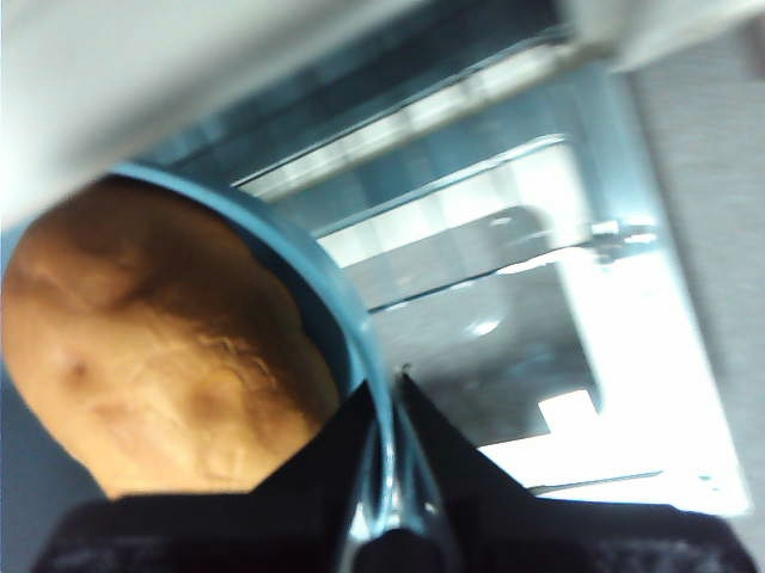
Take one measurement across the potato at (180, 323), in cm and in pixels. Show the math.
Real size ~ 5.5 cm
Edge pixels: (56, 439), (253, 256)
Apparent size = sqrt((253 - 56)**2 + (439 - 256)**2) = 269 px
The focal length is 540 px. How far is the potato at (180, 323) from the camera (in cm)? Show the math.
Depth = focal length * real size / apparent size = 540 * 5.5 / 269 = 11.0 cm
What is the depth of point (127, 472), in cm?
11.0
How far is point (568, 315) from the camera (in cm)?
24.0
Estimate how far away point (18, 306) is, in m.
0.107
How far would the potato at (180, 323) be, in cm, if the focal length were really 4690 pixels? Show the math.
Depth = focal length * real size / apparent size = 4690 * 5.5 / 269 = 95.9 cm
